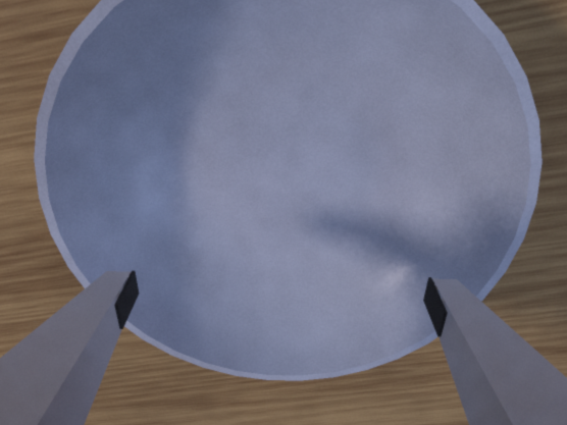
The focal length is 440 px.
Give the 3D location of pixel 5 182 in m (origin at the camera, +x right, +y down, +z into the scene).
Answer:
(-0.109, -0.012, 0.173)

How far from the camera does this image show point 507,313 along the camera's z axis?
20.3cm

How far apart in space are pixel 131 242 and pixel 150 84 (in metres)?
0.059

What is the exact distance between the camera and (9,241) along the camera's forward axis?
0.187m

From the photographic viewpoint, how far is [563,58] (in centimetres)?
14.7

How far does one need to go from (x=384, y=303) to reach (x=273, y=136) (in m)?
0.079

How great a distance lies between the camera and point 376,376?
227 mm

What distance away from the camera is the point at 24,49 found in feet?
0.486

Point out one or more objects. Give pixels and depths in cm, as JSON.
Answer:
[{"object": "bowl", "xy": [288, 163], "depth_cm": 16.3}]

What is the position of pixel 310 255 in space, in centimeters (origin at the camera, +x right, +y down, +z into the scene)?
(1.1, 1.8, 18.4)

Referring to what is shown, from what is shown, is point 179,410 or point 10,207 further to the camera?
point 179,410

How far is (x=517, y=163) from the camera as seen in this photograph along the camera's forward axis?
0.132 metres

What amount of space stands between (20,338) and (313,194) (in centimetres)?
16.4

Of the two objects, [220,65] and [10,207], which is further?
[10,207]

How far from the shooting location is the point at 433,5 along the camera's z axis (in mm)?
113

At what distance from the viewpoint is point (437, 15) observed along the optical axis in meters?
0.116

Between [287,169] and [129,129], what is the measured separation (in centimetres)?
5.6
